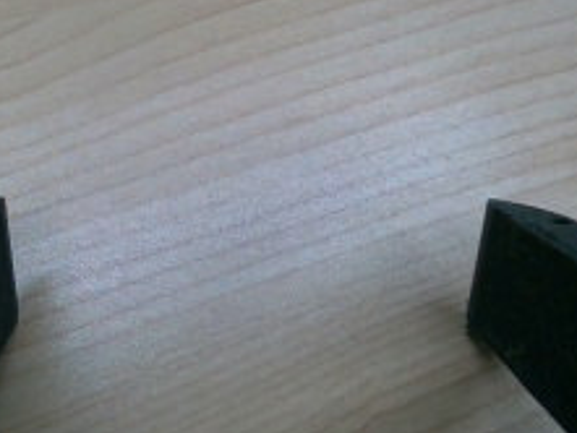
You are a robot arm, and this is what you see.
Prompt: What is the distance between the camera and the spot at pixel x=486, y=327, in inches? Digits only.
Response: 4.0

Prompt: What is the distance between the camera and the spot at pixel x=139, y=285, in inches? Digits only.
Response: 4.0

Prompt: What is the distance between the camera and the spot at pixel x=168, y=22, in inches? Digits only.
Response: 5.1

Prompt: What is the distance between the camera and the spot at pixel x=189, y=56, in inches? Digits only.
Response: 5.0

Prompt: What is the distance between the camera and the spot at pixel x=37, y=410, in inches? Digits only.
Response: 3.5

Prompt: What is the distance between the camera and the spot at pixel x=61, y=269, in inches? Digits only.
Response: 3.9

